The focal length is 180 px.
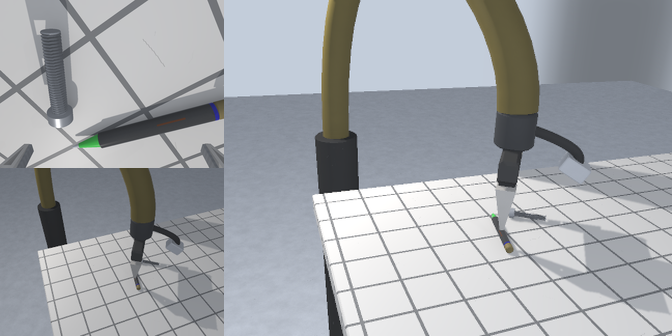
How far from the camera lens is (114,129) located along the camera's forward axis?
0.121 m

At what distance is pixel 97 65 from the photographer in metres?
0.104

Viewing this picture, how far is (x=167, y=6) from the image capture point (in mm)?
88

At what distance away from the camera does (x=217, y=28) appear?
9.2 centimetres

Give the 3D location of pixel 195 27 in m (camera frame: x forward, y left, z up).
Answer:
(0.093, -0.043, 0.029)

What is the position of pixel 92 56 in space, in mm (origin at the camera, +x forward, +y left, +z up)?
(102, 11, 15)

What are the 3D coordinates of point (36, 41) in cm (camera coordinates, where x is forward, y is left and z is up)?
(9.9, 4.1, 2.3)

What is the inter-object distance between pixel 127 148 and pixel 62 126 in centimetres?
5.5

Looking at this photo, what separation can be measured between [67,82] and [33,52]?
25 millimetres

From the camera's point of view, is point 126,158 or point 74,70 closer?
point 74,70

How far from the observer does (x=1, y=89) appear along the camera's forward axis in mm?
115

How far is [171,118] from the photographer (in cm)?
11.2

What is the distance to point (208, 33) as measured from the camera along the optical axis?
0.308 ft

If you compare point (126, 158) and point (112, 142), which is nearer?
point (112, 142)

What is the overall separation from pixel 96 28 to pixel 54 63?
0.092ft

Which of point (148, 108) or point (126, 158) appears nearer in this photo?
point (148, 108)

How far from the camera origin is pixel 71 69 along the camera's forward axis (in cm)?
10.6

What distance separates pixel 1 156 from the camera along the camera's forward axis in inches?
5.73

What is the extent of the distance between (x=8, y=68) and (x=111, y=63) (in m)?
0.061

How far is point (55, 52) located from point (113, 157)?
3.72 inches

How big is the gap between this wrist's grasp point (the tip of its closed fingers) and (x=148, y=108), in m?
0.033

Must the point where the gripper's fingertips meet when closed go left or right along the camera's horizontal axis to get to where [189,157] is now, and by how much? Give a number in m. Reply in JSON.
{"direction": "right", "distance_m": 0.057}

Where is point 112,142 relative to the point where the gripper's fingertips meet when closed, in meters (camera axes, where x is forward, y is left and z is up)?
(0.017, 0.002, -0.003)

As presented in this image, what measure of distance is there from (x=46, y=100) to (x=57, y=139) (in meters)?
0.036

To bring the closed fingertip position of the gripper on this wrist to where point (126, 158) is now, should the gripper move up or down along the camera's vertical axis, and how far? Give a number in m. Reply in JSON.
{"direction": "down", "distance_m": 0.023}
